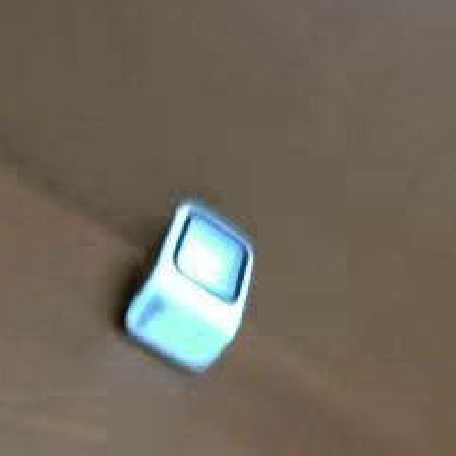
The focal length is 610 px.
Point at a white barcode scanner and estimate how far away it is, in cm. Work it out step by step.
Pixel: (186, 304)
Opposite edges: (155, 266), (242, 309)
Size in the image = sqrt((242 - 155)^2 + (309 - 266)^2) = 97 px
True size: about 8.7 cm
Depth = focal length * true size / size in the image = 610 * 8.7 / 97 = 54.7 cm
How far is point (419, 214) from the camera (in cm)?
62.7
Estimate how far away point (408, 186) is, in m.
0.608
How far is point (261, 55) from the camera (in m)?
0.534
